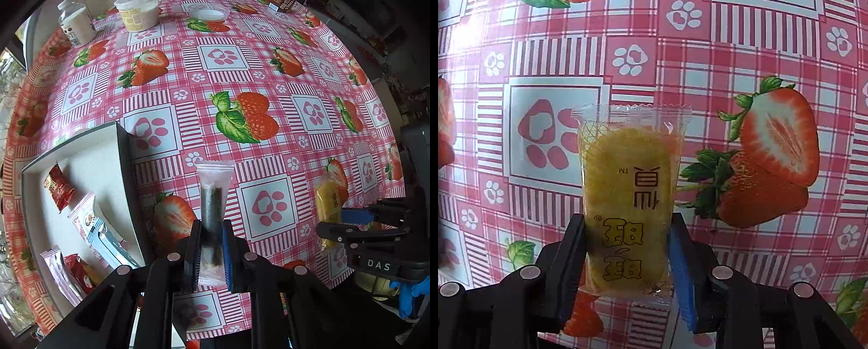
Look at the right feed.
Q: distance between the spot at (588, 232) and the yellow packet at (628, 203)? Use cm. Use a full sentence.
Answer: In the real scene, the spot at (588, 232) and the yellow packet at (628, 203) are separated by 2.3 cm, point to point.
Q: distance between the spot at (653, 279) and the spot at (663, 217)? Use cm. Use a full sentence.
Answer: In the real scene, the spot at (653, 279) and the spot at (663, 217) are separated by 3.3 cm, point to point.
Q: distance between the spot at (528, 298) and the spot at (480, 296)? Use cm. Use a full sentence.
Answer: In the real scene, the spot at (528, 298) and the spot at (480, 296) are separated by 1.8 cm, point to point.
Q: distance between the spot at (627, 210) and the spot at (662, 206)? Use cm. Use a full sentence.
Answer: In the real scene, the spot at (627, 210) and the spot at (662, 206) are separated by 1.3 cm, point to point.
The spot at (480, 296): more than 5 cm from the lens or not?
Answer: yes
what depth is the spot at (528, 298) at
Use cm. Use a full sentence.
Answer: The spot at (528, 298) appears at a camera distance of 6.5 cm.
